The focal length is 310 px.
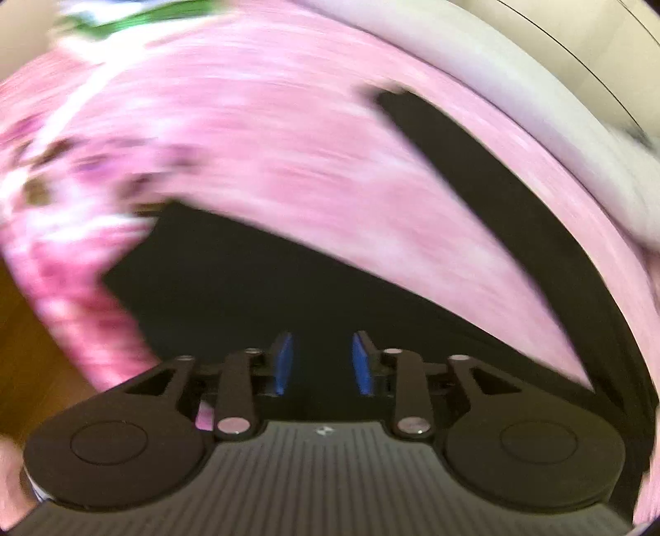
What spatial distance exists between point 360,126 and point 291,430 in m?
0.419

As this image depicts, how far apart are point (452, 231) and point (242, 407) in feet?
1.113

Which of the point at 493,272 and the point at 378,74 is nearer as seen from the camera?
the point at 493,272

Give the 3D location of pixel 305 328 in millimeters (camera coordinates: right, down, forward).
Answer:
(-15, 47, 233)

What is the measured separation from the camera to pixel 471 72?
54.6 centimetres

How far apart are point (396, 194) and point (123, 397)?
1.132ft

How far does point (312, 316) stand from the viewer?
0.791ft

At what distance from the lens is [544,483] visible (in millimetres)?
35

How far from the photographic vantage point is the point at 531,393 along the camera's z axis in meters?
0.064

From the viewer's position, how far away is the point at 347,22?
0.560m

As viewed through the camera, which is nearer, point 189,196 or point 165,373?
point 165,373

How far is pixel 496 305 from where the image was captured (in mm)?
309

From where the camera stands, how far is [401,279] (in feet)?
0.973

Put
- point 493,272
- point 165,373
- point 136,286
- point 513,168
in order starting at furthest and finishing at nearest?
point 513,168, point 493,272, point 136,286, point 165,373

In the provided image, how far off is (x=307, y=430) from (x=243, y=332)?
0.578ft

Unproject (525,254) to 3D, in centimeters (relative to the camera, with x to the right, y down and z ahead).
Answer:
(28.2, -1.8, 36.5)

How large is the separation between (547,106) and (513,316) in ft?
1.841

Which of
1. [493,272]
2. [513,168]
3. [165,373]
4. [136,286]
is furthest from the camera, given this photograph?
[513,168]

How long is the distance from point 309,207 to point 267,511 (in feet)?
0.964

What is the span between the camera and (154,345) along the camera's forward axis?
207 millimetres

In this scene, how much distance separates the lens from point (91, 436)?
0.045 metres

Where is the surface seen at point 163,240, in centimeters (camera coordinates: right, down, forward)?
(-14.5, -2.4, 24.8)

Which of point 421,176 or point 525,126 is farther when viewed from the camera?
point 525,126
